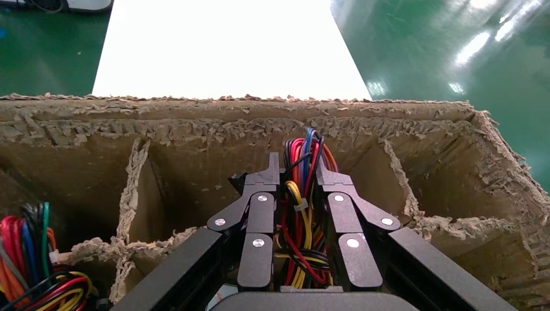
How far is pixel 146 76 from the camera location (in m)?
0.579

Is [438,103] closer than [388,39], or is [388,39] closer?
[438,103]

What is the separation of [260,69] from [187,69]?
157mm

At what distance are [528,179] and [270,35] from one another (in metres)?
0.629

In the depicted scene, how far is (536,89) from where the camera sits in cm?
193.0

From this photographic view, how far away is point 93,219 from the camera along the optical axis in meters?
0.265

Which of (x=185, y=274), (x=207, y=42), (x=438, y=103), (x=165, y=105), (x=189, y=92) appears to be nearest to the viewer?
(x=185, y=274)

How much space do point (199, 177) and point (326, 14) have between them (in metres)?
0.733

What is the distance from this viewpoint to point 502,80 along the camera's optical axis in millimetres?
1926

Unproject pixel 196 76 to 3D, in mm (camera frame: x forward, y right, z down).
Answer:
(593, -168, -173)

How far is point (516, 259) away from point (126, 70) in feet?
2.184

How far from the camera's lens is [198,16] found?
28.32 inches

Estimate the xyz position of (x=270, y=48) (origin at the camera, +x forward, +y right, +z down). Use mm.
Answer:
(676, -14, -265)

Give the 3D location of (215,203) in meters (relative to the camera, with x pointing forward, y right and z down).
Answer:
(0.283, -0.062, 0.044)

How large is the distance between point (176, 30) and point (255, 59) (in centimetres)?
21.1

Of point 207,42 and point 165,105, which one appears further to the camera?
point 207,42

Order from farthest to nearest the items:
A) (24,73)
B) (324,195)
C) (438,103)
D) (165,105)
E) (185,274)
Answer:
(24,73) → (438,103) → (165,105) → (324,195) → (185,274)

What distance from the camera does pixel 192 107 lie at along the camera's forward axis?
0.188 meters

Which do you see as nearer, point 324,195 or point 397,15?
point 324,195

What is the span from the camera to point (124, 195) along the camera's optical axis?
0.173 meters

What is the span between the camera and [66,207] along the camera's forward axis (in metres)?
0.242

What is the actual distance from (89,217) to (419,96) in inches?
72.16

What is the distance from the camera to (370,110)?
21.7 cm
